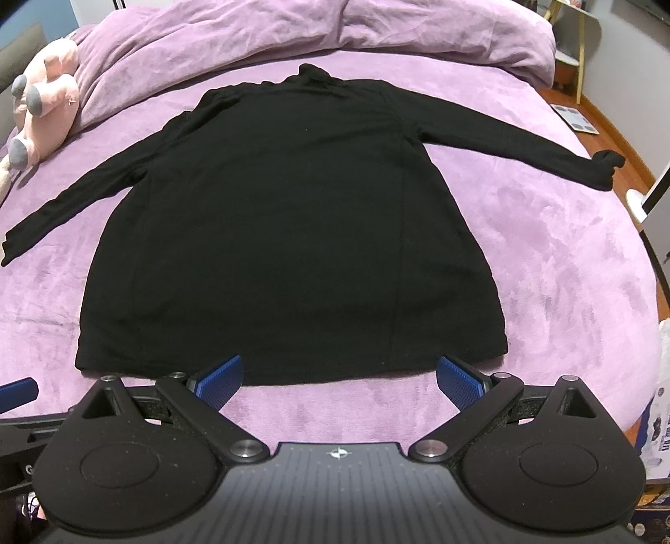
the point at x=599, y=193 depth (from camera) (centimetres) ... 31.8
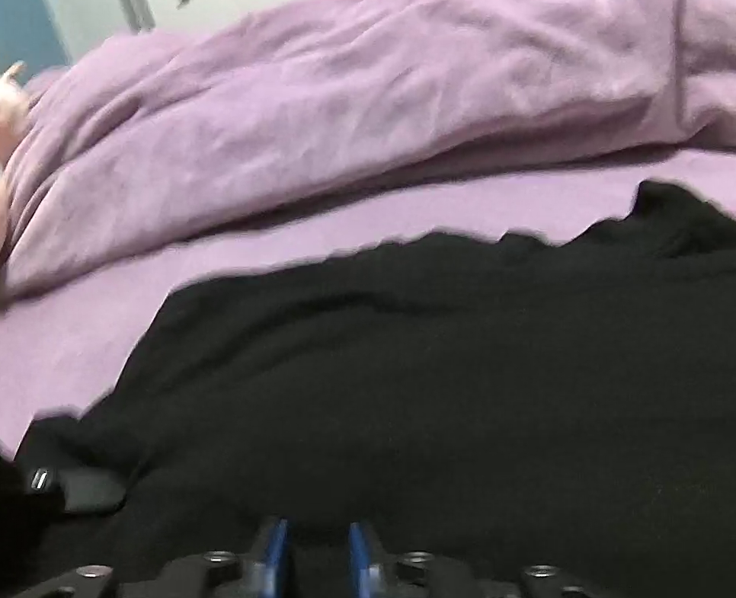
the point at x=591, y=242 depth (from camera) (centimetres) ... 28.9
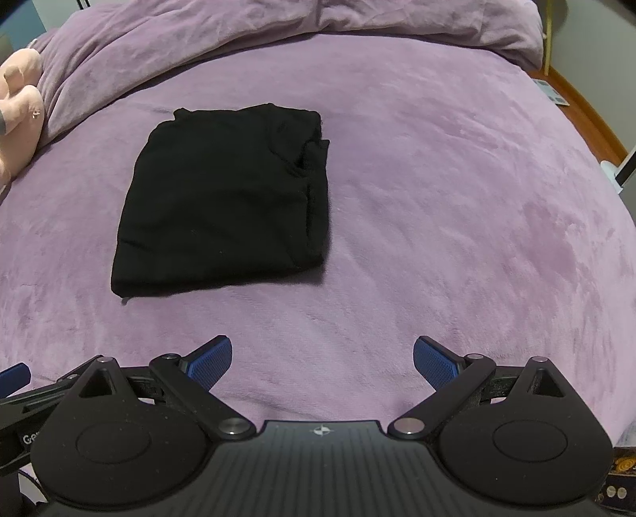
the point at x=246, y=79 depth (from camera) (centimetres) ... 42.3
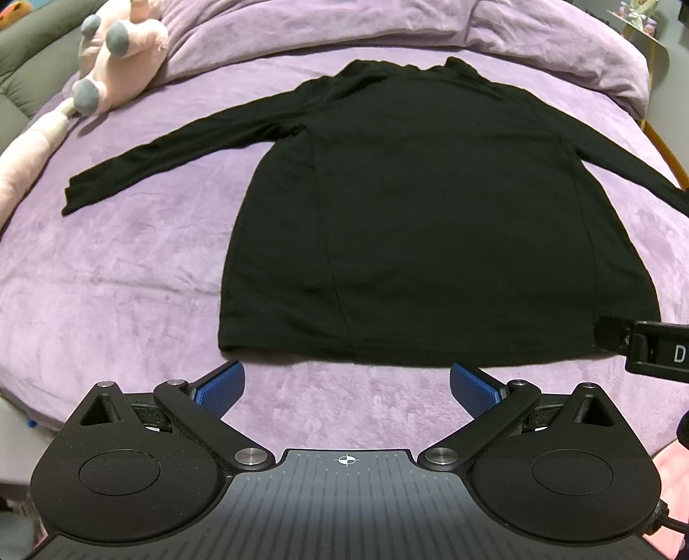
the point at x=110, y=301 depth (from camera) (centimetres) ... 30.4
